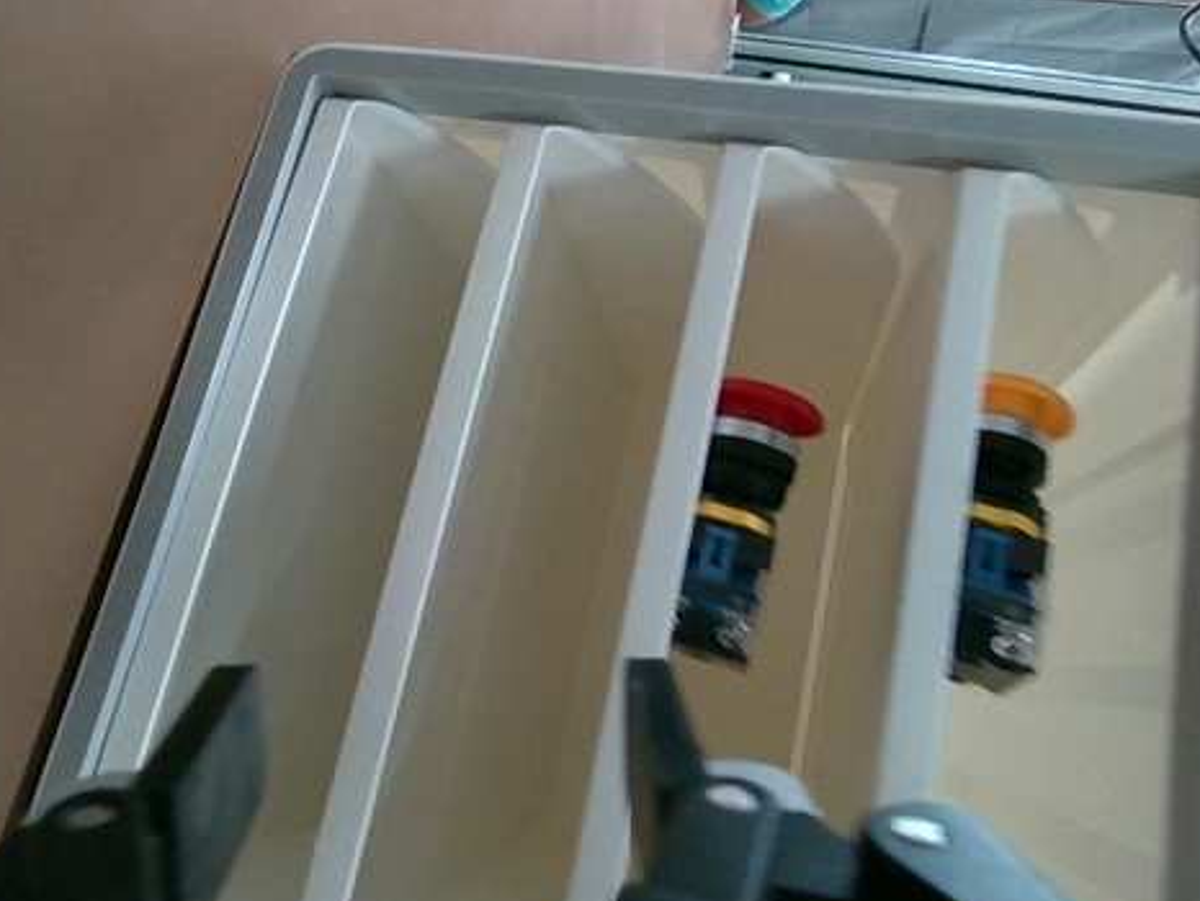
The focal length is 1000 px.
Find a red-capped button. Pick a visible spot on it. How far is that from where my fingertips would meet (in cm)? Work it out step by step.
Where the fingertips would meet: pixel (444, 710), depth ≈ 16.4 cm
Red-capped button: pixel (745, 529), depth ≈ 26.7 cm
Ahead = object depth - fingertip depth = 26.7 - 16.4 = 10.3 cm
Right of the fingertips ≈ 7.4 cm
Down from the fingertips ≈ -1.0 cm
Straight-line distance = √(ahead² + right² + down²) = √(10.3² + 7.4² + (-1.0)²) = 12.7 cm
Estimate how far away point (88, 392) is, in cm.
26.8
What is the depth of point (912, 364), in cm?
29.3
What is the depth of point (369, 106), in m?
0.320
